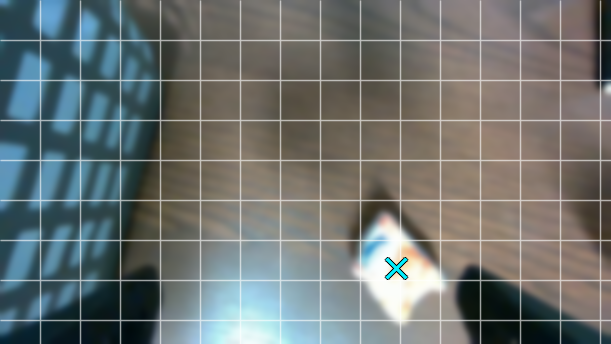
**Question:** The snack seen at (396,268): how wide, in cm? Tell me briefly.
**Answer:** The snack seen at (396,268) is approximately 6.1 cm in width.

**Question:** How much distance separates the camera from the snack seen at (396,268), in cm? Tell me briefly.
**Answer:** The camera is separated from the snack seen at (396,268) by 21.5 cm.

